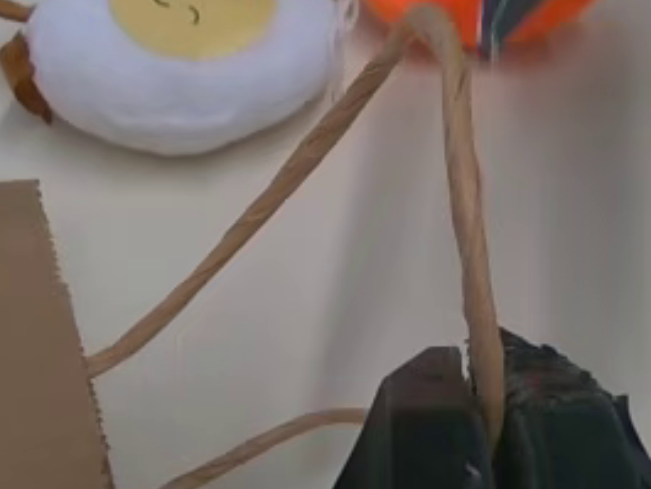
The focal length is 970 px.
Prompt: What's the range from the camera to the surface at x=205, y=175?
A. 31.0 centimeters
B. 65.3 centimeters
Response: A

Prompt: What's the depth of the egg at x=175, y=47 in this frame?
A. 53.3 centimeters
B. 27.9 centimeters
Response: B

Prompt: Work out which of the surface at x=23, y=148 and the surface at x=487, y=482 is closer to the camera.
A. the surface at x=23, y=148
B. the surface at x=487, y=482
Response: B

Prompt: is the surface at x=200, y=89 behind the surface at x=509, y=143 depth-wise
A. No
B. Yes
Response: A

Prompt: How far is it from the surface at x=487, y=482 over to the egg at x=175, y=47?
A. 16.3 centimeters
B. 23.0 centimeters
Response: B

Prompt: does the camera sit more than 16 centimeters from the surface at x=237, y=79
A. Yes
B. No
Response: A

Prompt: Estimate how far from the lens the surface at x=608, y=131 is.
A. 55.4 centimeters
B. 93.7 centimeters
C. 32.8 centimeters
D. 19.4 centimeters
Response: C

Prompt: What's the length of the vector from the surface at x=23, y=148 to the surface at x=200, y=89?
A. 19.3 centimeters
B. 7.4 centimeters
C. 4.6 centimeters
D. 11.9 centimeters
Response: B

